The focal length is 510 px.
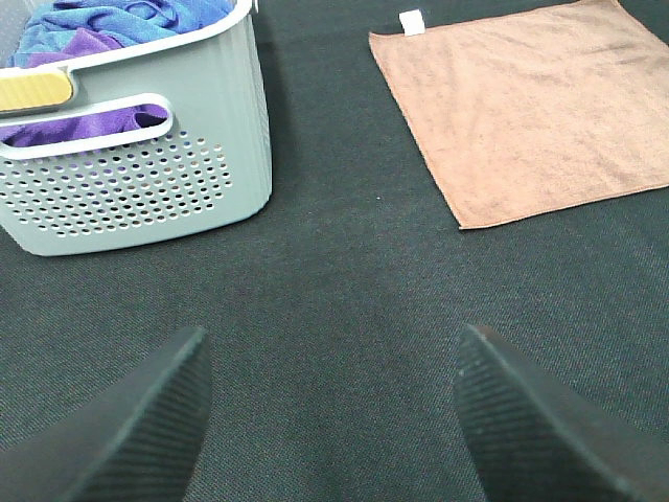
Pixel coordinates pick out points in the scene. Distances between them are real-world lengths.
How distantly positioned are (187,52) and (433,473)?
0.311m

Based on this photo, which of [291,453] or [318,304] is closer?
[291,453]

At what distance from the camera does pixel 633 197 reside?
1.551 feet

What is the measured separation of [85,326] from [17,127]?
159 millimetres

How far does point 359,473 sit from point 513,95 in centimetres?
43.4

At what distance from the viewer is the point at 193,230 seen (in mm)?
461

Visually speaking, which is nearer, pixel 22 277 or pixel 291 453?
pixel 291 453

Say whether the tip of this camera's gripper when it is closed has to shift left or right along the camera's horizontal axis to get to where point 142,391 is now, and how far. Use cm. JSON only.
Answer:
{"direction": "left", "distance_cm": 3.2}

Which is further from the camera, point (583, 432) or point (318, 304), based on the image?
point (318, 304)

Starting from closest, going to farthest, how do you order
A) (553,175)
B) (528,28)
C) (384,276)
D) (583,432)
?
(583,432), (384,276), (553,175), (528,28)

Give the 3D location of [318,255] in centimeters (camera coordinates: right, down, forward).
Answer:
(-1.3, 2.4, 44.8)

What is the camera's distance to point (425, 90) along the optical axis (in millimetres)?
596

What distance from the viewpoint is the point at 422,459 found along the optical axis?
0.336 metres

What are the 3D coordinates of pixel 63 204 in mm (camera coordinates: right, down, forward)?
(-208, -18, 402)

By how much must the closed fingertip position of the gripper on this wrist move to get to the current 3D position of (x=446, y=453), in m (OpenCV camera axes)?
(0.074, 0.115, 0.217)

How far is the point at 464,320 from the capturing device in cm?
40.0

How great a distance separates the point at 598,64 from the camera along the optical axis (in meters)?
0.610

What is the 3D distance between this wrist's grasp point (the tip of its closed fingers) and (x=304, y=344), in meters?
0.279

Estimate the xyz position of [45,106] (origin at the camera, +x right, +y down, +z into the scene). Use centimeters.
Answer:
(-18.2, -7.7, 33.0)

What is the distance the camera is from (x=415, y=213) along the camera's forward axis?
0.474 metres

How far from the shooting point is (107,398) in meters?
0.085

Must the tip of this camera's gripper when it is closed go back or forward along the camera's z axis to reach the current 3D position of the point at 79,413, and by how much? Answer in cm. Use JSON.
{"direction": "back", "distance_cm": 4.0}

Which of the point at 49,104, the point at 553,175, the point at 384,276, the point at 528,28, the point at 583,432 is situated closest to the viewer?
the point at 583,432

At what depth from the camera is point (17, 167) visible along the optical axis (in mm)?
367

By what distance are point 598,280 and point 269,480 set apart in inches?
11.52

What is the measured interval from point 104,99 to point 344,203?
0.225 m

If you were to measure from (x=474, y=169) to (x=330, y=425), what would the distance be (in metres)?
0.282
